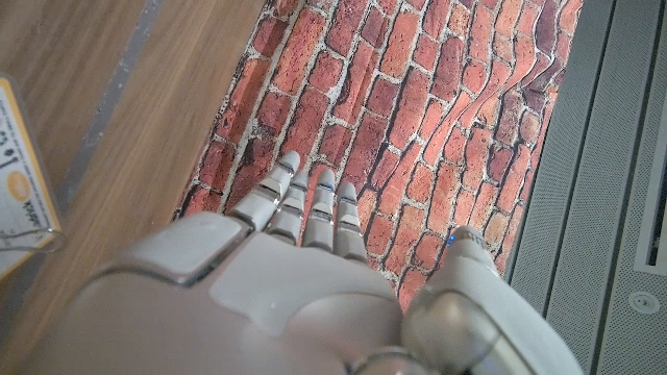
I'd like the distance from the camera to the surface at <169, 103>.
The surface at <169, 103> sits about 0.305 m away.
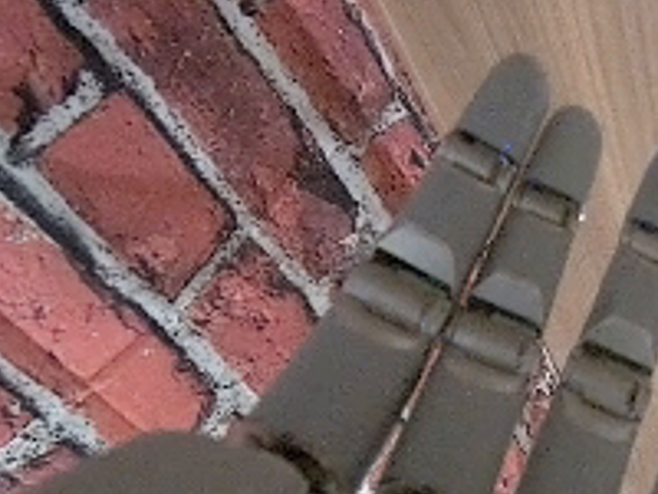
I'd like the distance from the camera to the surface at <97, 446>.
The surface at <97, 446> sits about 0.459 m away.
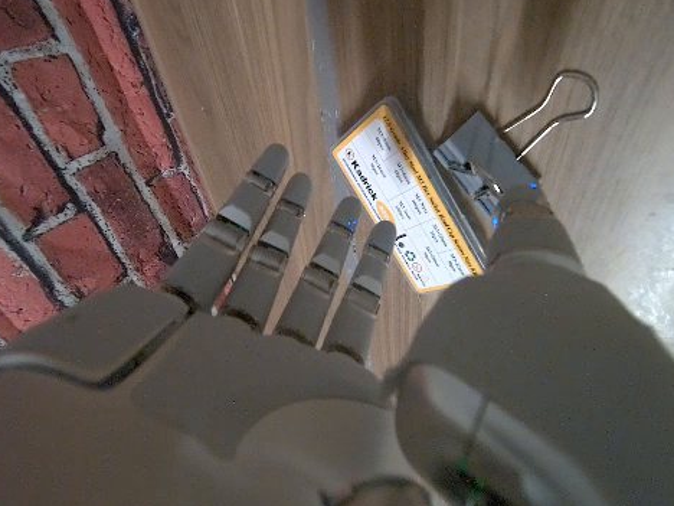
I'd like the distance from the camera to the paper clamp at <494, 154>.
The paper clamp at <494, 154> sits about 0.186 m away.
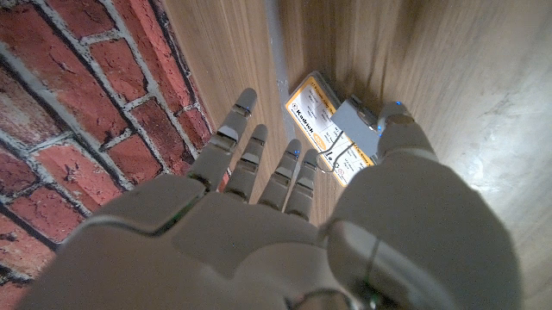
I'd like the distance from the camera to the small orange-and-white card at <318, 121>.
The small orange-and-white card at <318, 121> sits about 0.216 m away.
